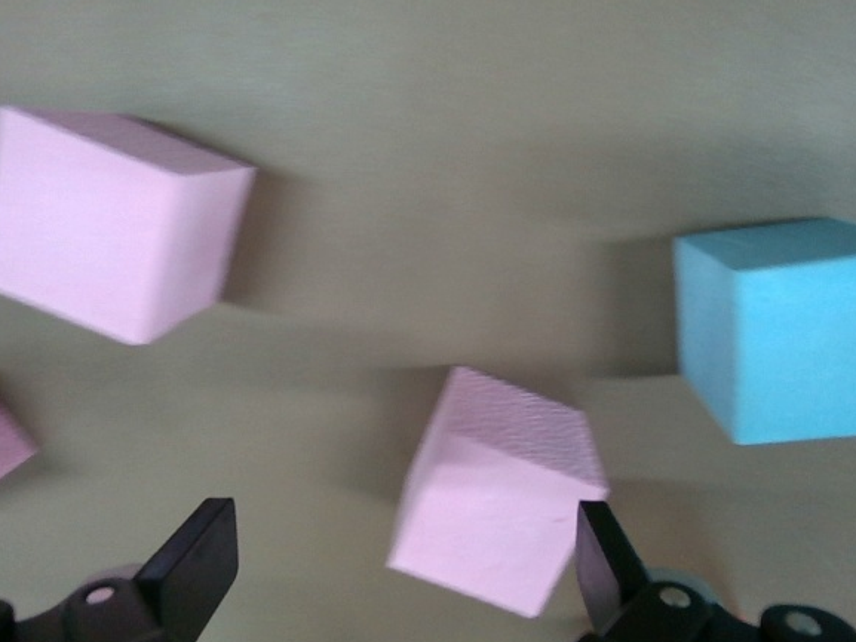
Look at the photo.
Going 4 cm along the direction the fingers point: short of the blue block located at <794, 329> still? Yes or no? no
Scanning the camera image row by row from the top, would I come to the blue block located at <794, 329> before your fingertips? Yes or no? Yes.
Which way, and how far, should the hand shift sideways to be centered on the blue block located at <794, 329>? 0.120 m right.
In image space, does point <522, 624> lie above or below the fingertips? Below.
